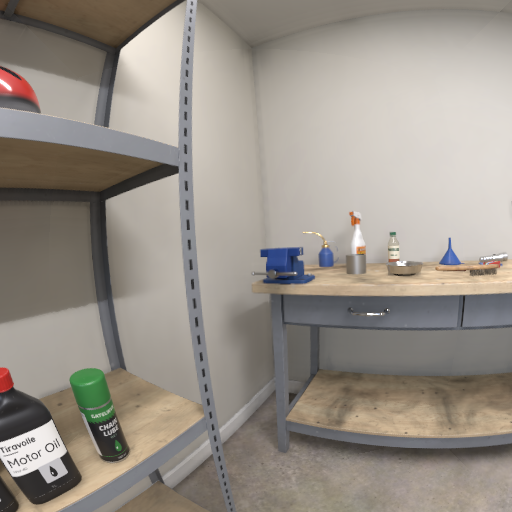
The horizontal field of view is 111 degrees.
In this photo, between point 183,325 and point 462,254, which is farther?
point 462,254

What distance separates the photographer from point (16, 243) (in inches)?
18.44

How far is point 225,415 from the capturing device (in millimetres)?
1197

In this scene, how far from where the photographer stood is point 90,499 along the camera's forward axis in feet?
0.753

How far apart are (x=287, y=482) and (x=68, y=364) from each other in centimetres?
98.8

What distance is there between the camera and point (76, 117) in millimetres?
591

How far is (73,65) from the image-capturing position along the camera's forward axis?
53.8 centimetres

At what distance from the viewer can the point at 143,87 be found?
0.802 m

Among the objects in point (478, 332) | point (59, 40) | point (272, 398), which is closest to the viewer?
point (59, 40)

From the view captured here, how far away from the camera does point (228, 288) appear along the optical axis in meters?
1.278

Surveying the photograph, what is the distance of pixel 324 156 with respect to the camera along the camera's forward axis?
1400 mm

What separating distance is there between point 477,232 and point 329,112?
3.497 feet

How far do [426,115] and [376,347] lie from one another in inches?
52.46

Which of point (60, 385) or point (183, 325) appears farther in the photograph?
point (183, 325)

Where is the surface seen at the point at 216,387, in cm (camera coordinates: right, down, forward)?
(-19.0, 63.4, 115.3)

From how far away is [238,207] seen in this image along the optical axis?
1.374 m

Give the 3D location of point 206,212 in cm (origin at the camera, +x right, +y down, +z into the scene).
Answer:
(-22.0, -19.3, 114.7)

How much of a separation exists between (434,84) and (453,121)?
0.811ft

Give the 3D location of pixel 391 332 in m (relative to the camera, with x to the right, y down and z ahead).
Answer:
(0.753, 0.425, 1.291)

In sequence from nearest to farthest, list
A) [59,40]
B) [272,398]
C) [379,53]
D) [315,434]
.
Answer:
[59,40] → [315,434] → [379,53] → [272,398]

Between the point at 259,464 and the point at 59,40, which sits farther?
the point at 259,464

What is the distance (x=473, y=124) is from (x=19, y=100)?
1.745 metres

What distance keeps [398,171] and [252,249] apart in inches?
36.25
